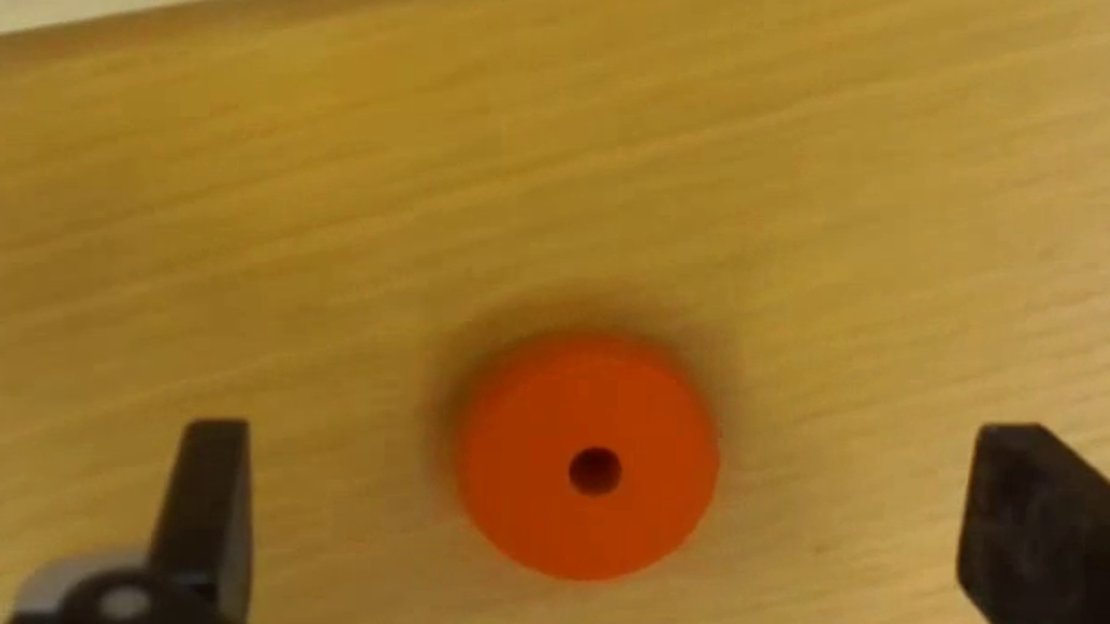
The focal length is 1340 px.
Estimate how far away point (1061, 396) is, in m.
0.196
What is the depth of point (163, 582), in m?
0.118
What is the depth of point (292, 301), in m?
0.195
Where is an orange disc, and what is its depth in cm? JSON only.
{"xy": [585, 462], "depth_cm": 19.5}
